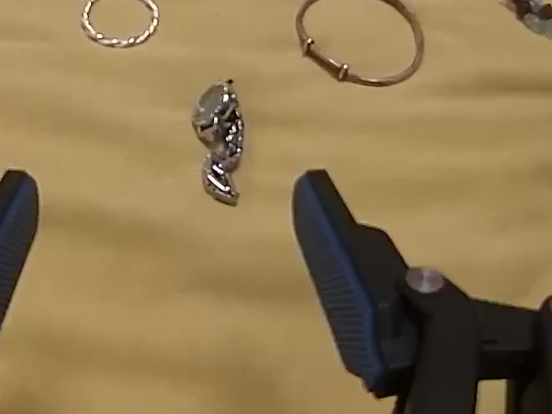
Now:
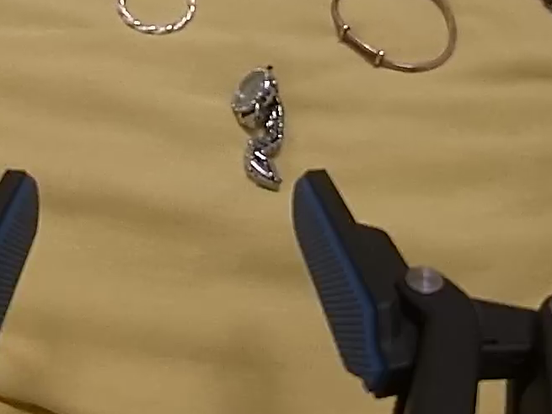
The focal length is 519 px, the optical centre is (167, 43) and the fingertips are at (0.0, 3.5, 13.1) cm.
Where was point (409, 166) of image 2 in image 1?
[373, 181]
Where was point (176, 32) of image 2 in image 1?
[139, 45]
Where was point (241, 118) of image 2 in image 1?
[200, 132]
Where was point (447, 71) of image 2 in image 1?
[413, 85]
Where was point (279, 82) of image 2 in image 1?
[239, 96]
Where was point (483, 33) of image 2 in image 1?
[452, 46]
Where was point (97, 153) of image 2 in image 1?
[62, 166]
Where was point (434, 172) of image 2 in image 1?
[398, 187]
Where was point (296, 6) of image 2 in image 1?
[262, 20]
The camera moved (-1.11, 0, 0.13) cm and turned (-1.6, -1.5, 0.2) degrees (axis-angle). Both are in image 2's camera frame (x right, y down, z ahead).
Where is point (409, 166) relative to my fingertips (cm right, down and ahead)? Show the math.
Match in image 1: (373, 181)
Lens distortion: too large to triangulate
Estimated depth ≈ 20.0 cm
Right of the camera ≈ 10.4 cm
Down from the camera ≈ 5.2 cm
From the fingertips = (right, down, depth) - fingertips = (10.4, 5.2, 20.0) - (0.0, 3.5, 13.1) = (10.4, 1.7, 6.9) cm
Between the fingers? no
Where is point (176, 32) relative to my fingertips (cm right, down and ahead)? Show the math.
Match in image 1: (139, 45)
Lens distortion: small
Without the rotation = (139, 45) rotated by (1.6, 1.5, -0.2) degrees = (153, 31)
Parallax in x = 153 - 176 = -23 px
Pixels from centre = 153 - 167 = -14 px
Depth = (focal length · move right - pixels from centre · move ahead) / parallax = (519 · (-1.11) - (-14) · 0.13) / (-23) = (-576.09 - (-1.82)) / (-23) = -574.27 / (-23) = 25.0 cm
Right of the camera = (x - centre x) · depth / focal length = (176 - 167) · 25.0 / 519 = 0.4 cm
Down from the camera = (y - centre y) · depth / focal length = (32 - 43) · 25.0 / 519 = -0.5 cm
From the fingertips = (right, down, depth) - fingertips = (0.4, -0.5, 25.0) - (0.0, 3.5, 13.1) = (0.4, -4.0, 11.9) cm
Between the fingers? no
